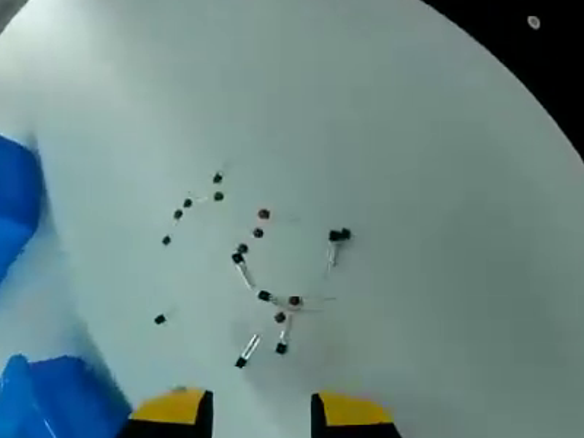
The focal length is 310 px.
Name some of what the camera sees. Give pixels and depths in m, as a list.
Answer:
- round white table (421, 168): 0.147 m

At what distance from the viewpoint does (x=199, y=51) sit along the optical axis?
0.188 metres

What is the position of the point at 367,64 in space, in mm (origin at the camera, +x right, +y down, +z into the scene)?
(46, -92, 163)

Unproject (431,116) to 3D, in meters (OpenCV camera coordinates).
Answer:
(0.077, -0.058, 0.151)

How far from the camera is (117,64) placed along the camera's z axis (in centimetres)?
20.5

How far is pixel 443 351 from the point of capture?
5.00 inches

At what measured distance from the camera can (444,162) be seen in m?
0.145

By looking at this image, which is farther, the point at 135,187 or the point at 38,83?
the point at 38,83

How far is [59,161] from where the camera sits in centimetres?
19.6

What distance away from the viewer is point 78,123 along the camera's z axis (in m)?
0.200

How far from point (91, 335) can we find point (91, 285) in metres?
0.034

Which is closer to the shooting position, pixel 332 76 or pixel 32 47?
pixel 332 76

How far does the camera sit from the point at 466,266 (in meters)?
0.133

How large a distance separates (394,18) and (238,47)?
0.354 feet

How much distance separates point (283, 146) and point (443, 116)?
0.298 ft

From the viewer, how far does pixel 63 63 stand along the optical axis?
0.230 m

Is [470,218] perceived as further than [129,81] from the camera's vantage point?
No

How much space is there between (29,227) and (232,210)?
0.177 metres
